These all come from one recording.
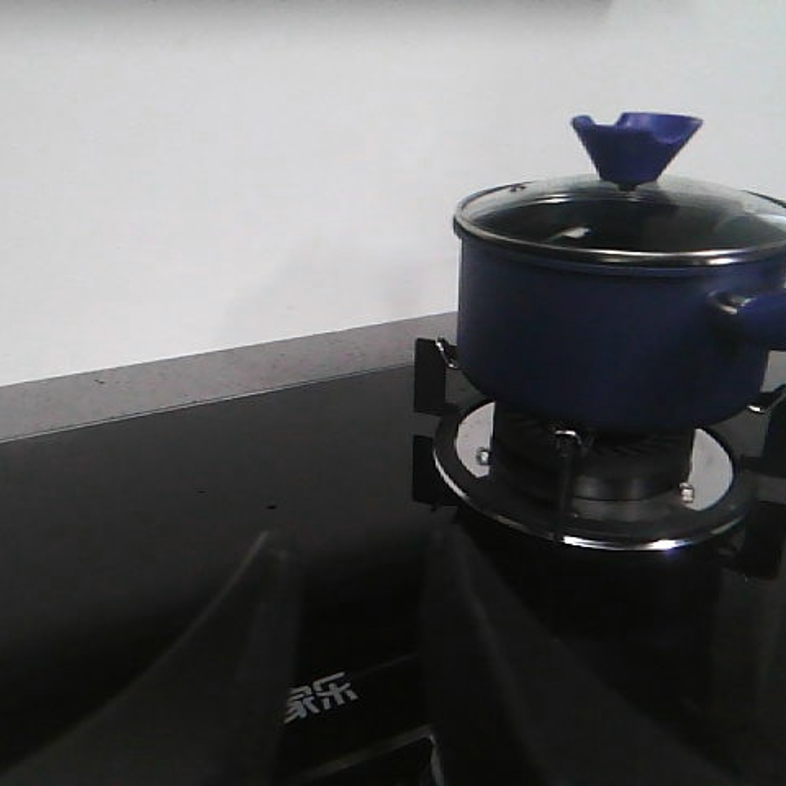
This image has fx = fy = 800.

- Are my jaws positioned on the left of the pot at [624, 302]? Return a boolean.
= True
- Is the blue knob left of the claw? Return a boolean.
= False
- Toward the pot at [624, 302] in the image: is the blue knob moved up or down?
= down
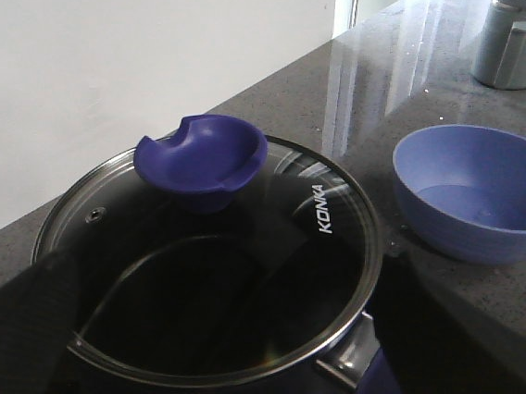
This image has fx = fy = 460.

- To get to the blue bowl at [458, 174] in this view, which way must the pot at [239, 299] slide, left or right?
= right
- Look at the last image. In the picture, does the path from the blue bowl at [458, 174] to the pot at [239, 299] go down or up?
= down
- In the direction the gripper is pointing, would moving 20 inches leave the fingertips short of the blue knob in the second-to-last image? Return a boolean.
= False
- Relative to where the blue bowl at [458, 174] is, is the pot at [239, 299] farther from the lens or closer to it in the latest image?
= closer
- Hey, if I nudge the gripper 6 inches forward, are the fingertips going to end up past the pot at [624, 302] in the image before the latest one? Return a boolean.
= False
